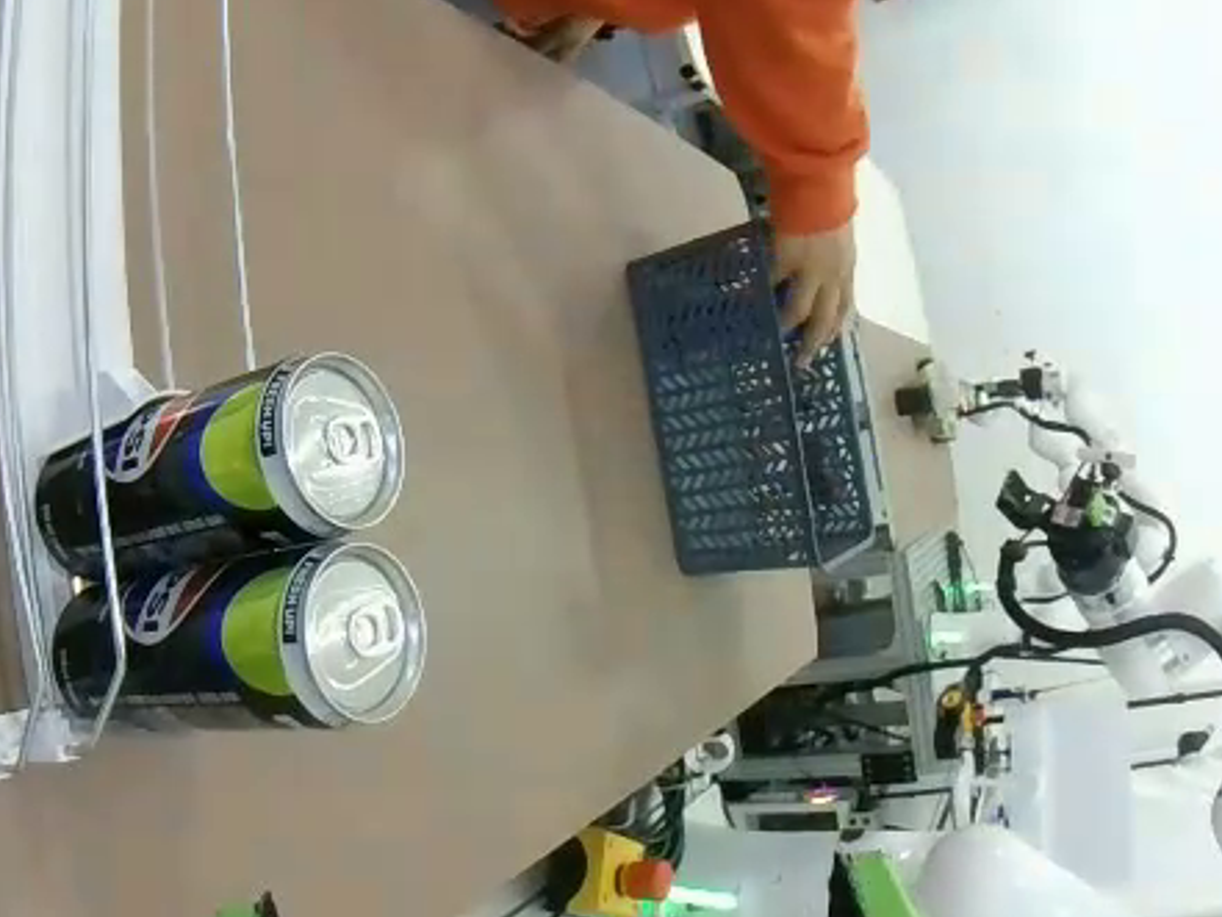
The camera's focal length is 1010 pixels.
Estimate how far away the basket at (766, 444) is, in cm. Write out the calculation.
True span: about 27.8 cm
Opposite edges: (726, 230), (786, 565)
Span in the image = sqrt((786 - 726)^2 + (565 - 230)^2) = 340 px
Depth = focal length * true span / span in the image = 1010 * 27.8 / 340 = 82.6 cm
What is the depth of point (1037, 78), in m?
3.354
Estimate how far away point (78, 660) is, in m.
0.343
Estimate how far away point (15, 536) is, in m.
0.347
